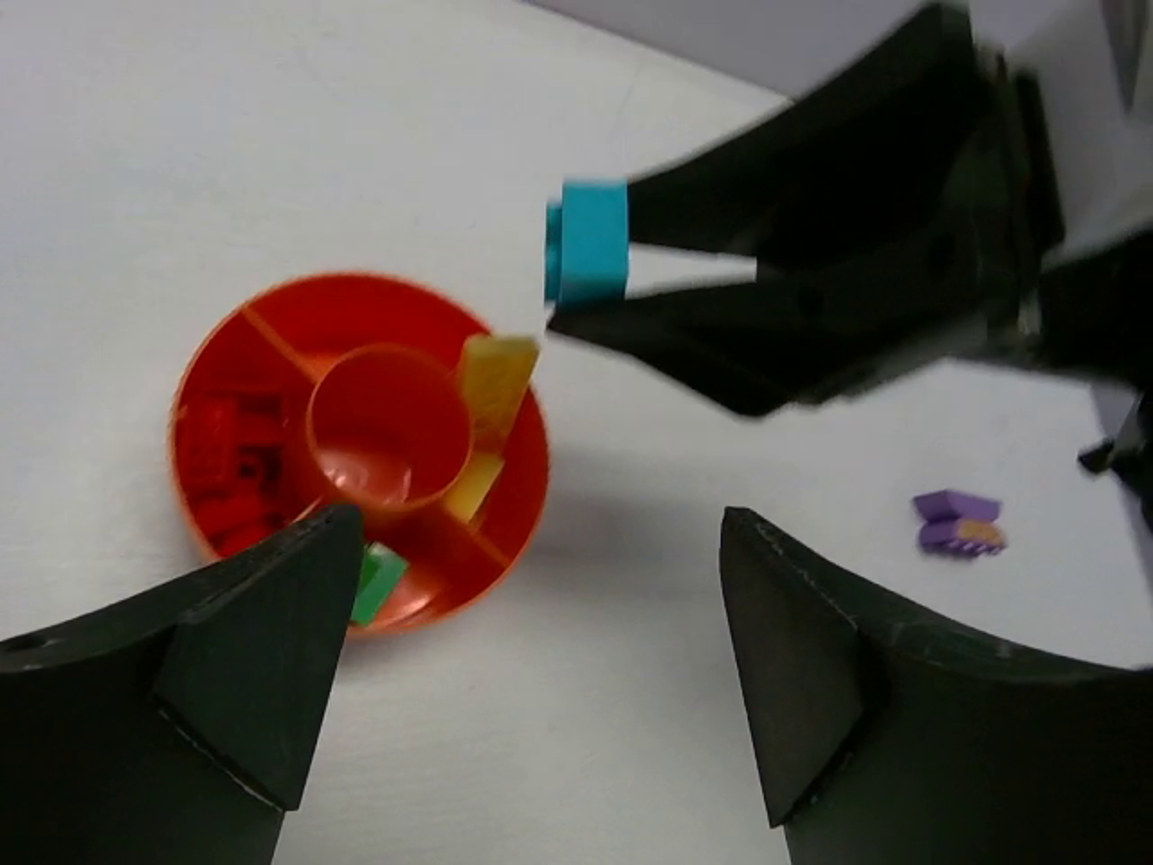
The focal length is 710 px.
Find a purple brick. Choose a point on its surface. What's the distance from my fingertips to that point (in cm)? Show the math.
Where the fingertips would meet: pixel (537, 519), depth ≈ 14.9 cm
Purple brick: pixel (934, 505), depth ≈ 54.5 cm
Ahead = object depth − fingertip depth = 54.5 − 14.9 = 39.6 cm
Right of the fingertips ≈ 29.3 cm
Down from the fingertips ≈ 3.4 cm
Total distance = √(ahead² + right² + down²) = √(39.6² + 29.3² + 3.4²) = 49.4 cm
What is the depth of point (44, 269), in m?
0.328
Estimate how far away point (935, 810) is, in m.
0.064
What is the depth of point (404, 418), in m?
0.310
